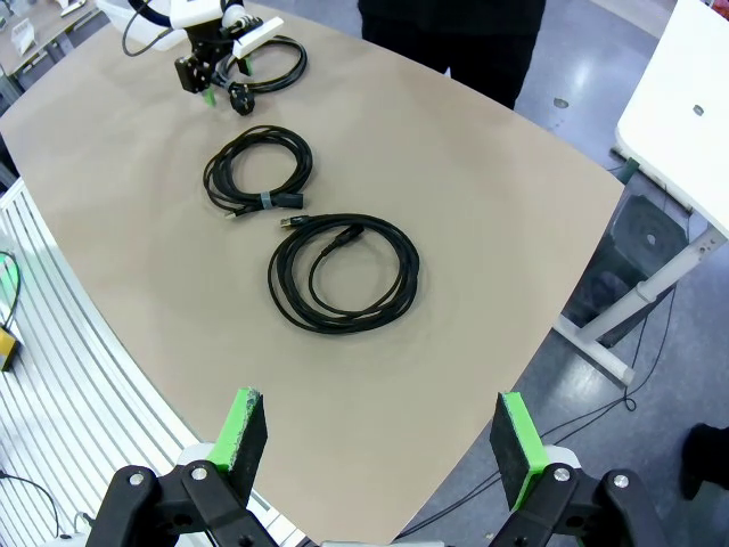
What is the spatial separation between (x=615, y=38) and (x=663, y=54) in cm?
178.3

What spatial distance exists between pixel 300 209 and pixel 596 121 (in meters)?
1.75

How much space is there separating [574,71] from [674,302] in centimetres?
128.1

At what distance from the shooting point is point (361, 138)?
0.54 meters

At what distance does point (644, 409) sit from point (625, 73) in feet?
5.83

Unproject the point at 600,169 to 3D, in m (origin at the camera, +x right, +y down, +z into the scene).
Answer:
(0.336, -0.161, 0.511)

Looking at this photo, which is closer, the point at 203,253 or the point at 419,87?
the point at 203,253

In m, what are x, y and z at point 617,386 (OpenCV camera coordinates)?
(0.825, 0.343, 1.151)

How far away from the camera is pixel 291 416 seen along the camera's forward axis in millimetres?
406

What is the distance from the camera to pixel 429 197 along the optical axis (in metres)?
0.50

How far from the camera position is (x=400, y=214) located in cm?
49.1

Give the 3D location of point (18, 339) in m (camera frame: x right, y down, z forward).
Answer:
(-0.688, 0.113, 0.606)

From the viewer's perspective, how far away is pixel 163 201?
0.52 meters

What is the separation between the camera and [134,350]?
44.0cm

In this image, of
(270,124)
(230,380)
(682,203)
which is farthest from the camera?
(682,203)

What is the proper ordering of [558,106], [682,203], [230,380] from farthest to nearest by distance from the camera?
[558,106], [682,203], [230,380]

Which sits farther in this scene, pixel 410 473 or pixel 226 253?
pixel 226 253

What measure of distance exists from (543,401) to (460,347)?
35.74 inches

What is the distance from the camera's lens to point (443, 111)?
0.56m

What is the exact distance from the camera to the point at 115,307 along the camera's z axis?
1.517ft

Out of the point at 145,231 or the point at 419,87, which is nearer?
the point at 145,231

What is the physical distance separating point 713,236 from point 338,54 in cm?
77.5

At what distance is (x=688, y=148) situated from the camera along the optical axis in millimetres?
544
